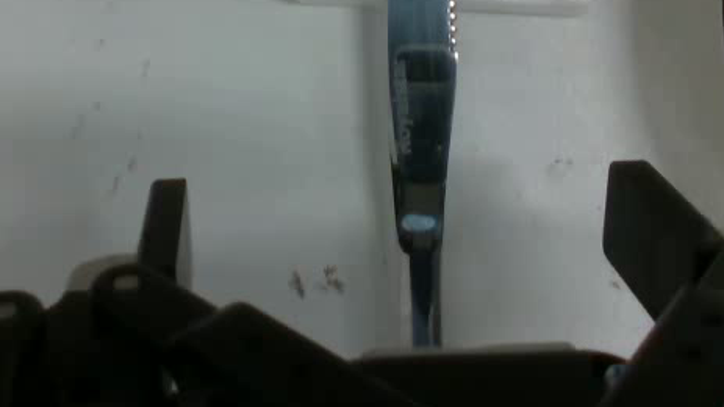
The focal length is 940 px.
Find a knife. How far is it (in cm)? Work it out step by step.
Position in the image: (421, 104)
Opposite edges: (388, 59), (457, 57)
Apparent size = sqrt((457 - 388)^2 + (59 - 57)^2) = 69 px
True size: about 1.7 cm
Distance from the camera = focal length * true size / apparent size = 940 * 1.7 / 69 = 23.2 cm
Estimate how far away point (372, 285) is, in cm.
25.0
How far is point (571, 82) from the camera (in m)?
0.244
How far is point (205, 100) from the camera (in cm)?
26.1
